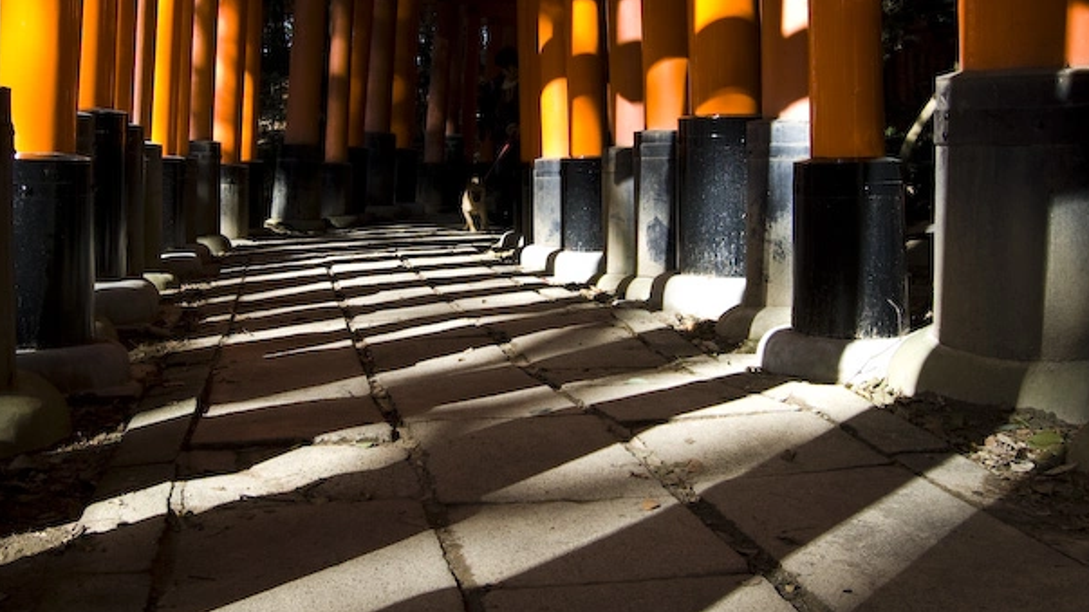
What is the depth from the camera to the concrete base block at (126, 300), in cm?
710.9
